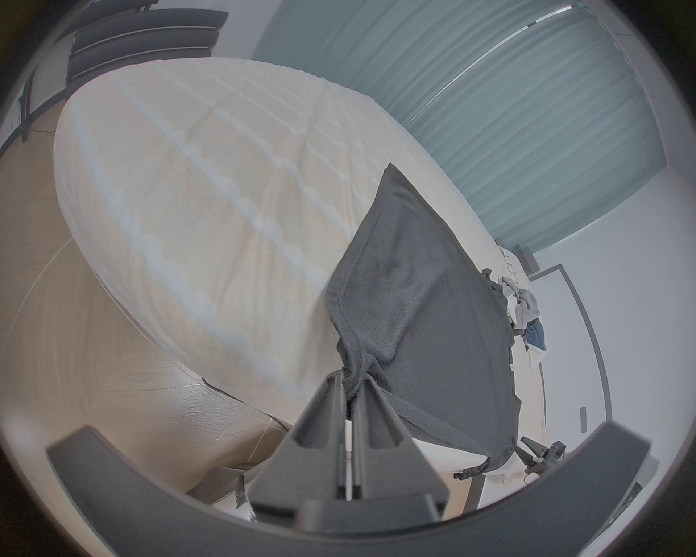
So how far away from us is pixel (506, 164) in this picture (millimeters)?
Estimated at 1059 mm.

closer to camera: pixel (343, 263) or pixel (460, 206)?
Pixel (343, 263) is the nearer one.

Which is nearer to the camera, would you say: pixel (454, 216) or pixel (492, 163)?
I'd say pixel (454, 216).

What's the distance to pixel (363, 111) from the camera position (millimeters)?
Around 543 mm.

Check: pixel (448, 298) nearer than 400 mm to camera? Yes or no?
yes

